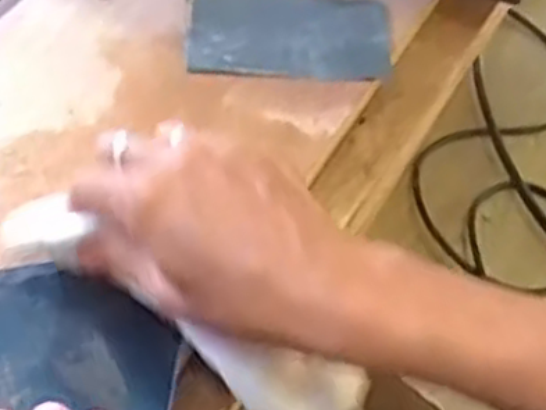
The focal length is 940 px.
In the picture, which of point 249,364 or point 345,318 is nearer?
point 345,318

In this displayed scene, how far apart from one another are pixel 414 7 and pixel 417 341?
304 millimetres

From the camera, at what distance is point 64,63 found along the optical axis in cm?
52.6

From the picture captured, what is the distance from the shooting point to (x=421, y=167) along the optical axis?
902 mm

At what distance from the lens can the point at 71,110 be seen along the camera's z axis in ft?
1.66

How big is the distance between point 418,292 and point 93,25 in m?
0.29

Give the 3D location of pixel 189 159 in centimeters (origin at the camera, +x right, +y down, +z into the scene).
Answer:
(-3.4, -1.8, 38.1)

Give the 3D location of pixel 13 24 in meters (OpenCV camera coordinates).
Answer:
(-0.149, -0.103, 0.543)

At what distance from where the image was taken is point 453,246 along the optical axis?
846 mm

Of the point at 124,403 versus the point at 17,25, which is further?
the point at 17,25

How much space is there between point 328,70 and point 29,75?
0.17 meters

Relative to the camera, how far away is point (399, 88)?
1.837 ft

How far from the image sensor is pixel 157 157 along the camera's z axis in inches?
15.07

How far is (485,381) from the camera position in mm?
325

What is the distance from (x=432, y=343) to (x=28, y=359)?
180mm

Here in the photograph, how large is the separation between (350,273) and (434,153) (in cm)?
58.9

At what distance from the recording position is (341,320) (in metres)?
0.34

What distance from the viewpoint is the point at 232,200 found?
36.8 cm

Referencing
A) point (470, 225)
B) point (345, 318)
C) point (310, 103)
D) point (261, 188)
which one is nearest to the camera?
point (345, 318)

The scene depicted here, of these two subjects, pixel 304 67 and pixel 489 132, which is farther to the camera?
pixel 489 132

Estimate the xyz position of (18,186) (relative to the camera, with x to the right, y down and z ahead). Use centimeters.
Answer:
(-12.6, -0.9, 46.8)

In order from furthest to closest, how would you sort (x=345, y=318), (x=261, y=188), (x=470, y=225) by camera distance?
(x=470, y=225) > (x=261, y=188) > (x=345, y=318)

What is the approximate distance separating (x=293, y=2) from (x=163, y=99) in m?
0.11
